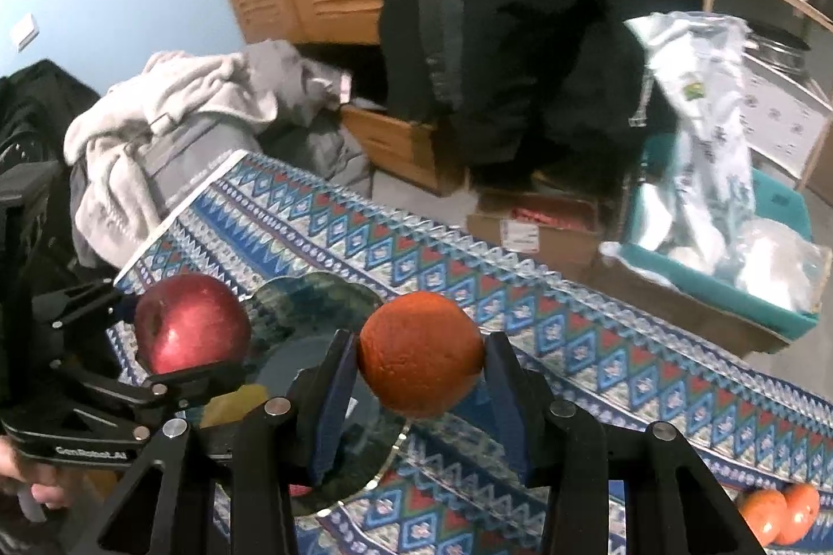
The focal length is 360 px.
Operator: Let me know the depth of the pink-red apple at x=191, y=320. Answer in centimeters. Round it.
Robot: approx. 14 centimeters
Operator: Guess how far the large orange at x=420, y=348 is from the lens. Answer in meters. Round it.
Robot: approx. 0.11 meters
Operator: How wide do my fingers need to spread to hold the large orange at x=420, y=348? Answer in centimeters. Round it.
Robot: approx. 4 centimeters
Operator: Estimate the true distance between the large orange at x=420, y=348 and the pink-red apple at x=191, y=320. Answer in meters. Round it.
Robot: approx. 0.12 meters
